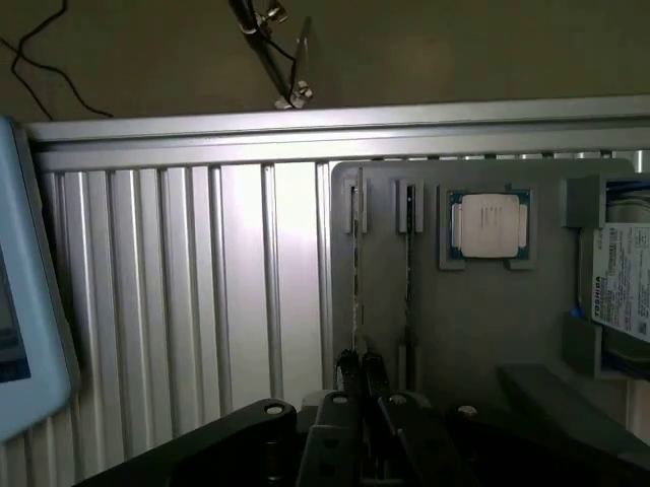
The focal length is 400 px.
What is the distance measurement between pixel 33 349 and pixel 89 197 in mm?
113

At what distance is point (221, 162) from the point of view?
290 mm

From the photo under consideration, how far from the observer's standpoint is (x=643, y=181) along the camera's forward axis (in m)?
0.219

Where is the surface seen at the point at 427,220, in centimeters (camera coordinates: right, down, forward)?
(7.0, -1.9, 27.5)

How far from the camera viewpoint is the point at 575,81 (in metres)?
1.096

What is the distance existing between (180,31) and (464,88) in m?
0.839

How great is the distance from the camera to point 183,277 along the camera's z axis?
0.972 feet

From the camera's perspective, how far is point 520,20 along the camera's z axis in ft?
3.603

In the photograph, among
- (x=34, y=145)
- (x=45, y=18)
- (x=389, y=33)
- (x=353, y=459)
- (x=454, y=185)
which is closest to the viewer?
(x=353, y=459)

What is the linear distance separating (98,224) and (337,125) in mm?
193

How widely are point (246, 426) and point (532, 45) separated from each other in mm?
1318

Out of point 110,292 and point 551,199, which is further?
point 110,292

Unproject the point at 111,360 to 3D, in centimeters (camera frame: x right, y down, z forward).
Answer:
(-16.3, 8.6, 30.3)

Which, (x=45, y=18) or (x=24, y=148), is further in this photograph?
(x=45, y=18)

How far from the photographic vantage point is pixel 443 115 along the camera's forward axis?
0.917 feet

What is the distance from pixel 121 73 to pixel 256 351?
3.929ft

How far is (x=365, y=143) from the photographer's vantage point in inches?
11.18

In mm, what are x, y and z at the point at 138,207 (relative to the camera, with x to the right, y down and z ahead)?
(-138, -30, 296)

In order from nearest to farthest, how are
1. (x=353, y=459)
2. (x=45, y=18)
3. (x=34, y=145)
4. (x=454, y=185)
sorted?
(x=353, y=459)
(x=454, y=185)
(x=34, y=145)
(x=45, y=18)

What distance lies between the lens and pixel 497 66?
3.630 feet

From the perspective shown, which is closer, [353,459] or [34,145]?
[353,459]

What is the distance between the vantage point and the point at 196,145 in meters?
0.291

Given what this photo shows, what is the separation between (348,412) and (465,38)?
4.096 feet
